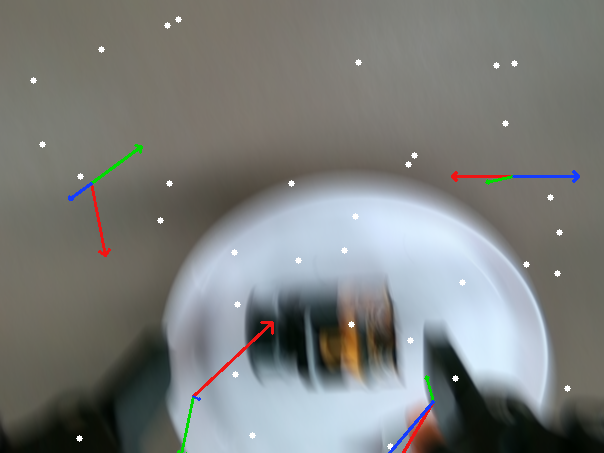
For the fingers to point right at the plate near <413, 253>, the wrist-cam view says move up.
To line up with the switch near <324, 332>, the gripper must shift right.
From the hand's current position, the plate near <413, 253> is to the right.
